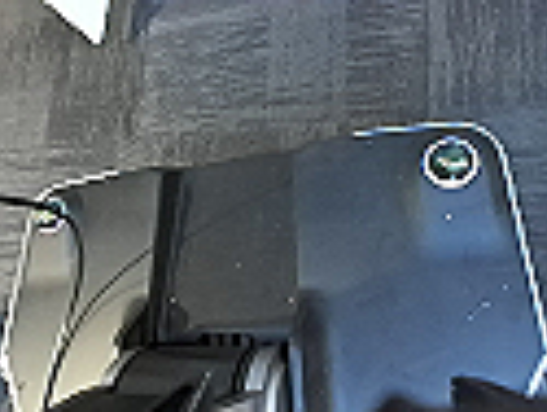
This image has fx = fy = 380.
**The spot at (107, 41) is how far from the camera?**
The depth is 97.0 cm.

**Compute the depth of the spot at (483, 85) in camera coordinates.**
Estimated at 67.3 cm.

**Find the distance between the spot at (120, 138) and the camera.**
I'd say 89.9 cm.

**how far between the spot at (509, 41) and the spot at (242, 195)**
Best guess: 56.1 cm.

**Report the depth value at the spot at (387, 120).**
I'd say 71.5 cm.

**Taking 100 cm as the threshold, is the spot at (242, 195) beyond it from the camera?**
Nope

